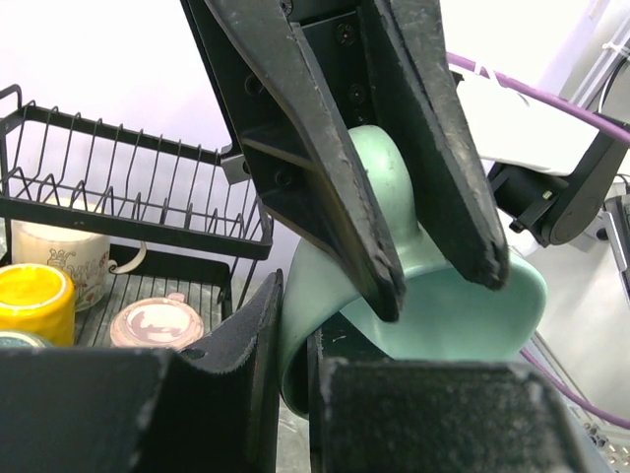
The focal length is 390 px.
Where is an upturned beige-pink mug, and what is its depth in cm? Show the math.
Position in the image: (158, 319)
Opposite edges: (112, 321), (202, 321)
Apparent size = 202 - 112 = 90 px
Actual size ≈ 8.2 cm
Distance from the camera = focal length · actual size / apparent size = 390 · 8.2 / 90 = 35.5 cm
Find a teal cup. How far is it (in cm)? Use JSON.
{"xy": [463, 306], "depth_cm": 13.9}
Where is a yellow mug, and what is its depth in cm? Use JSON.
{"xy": [30, 297], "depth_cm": 38.4}
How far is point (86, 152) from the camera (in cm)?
58.6
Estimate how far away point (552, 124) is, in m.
0.303
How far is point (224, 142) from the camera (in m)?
0.614
